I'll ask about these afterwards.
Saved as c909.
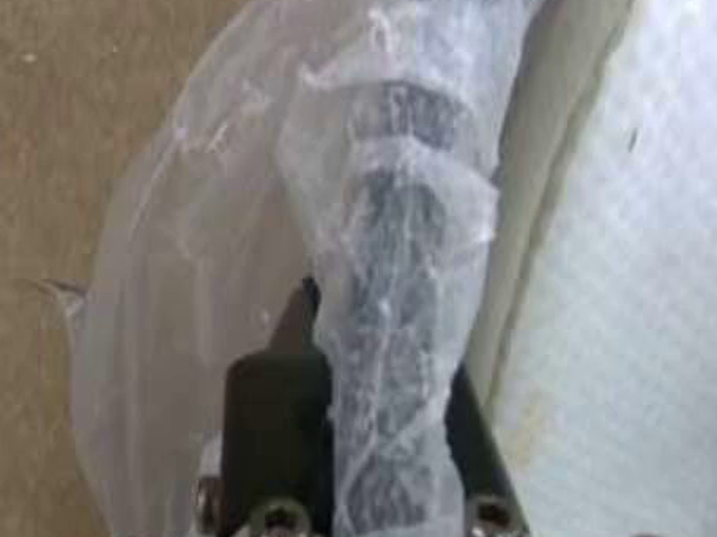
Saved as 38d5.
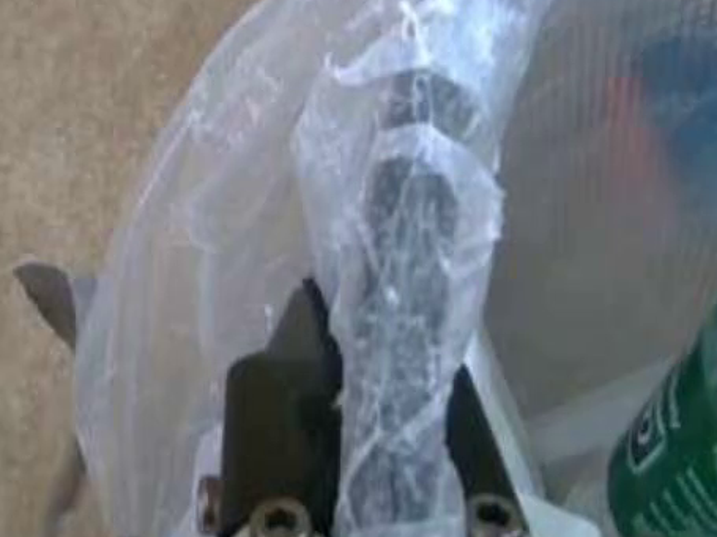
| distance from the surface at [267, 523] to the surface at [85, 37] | 52 cm. |
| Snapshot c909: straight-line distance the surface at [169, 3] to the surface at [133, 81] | 5 cm. |
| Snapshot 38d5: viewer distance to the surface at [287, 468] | 11 cm. |
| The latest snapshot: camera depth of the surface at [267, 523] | 10 cm. |
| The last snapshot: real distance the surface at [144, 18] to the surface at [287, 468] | 50 cm. |
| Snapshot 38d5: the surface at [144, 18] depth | 56 cm. |
